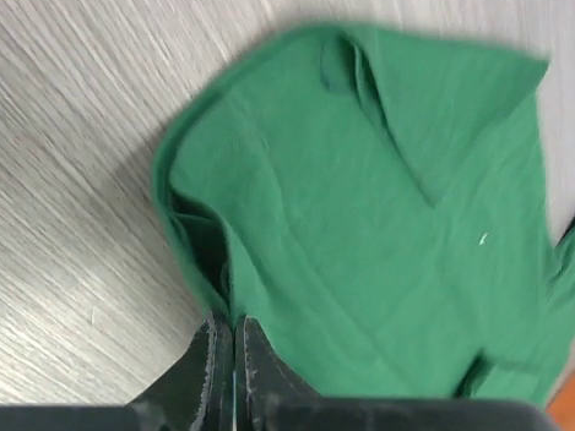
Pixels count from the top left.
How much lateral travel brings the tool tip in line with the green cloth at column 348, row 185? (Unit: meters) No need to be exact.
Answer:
Around 0.07 meters to the right.
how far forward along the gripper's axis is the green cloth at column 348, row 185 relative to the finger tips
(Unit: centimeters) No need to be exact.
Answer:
Roughly 13 centimeters.
